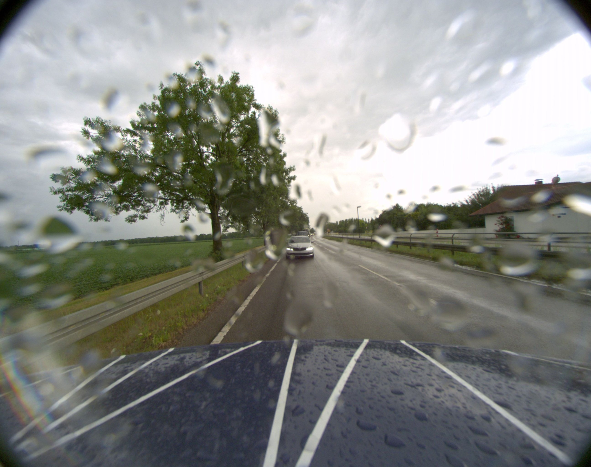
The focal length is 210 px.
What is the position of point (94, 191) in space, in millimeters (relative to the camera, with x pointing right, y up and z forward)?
(-11278, 2453, 11594)

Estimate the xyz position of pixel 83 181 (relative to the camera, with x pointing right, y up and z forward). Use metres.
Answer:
(-10.27, 2.61, 10.00)

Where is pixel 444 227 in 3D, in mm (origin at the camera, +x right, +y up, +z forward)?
(20430, 1136, 28590)

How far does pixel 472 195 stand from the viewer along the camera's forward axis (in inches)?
1182

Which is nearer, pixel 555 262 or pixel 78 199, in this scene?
pixel 555 262

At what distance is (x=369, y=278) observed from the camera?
24.1 feet

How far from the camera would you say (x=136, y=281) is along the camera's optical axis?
45.5ft

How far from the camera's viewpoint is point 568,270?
6599 mm

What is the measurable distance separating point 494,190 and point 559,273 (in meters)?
28.3

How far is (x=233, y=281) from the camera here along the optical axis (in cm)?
704

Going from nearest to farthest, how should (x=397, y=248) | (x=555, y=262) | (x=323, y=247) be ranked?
(x=555, y=262)
(x=397, y=248)
(x=323, y=247)

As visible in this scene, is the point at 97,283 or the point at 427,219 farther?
the point at 427,219

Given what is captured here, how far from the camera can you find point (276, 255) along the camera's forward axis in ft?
51.9

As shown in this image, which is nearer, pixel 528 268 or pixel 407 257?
pixel 528 268

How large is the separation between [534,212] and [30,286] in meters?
40.6

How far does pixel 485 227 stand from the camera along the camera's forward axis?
80.7 feet

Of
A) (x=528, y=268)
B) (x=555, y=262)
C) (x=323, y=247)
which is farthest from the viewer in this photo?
(x=323, y=247)

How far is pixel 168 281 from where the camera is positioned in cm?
1261

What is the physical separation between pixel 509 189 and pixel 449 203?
29.6m

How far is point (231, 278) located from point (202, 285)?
2.72 metres

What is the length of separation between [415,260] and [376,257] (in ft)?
8.00

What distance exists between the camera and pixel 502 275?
707cm

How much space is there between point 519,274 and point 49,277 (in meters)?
30.3
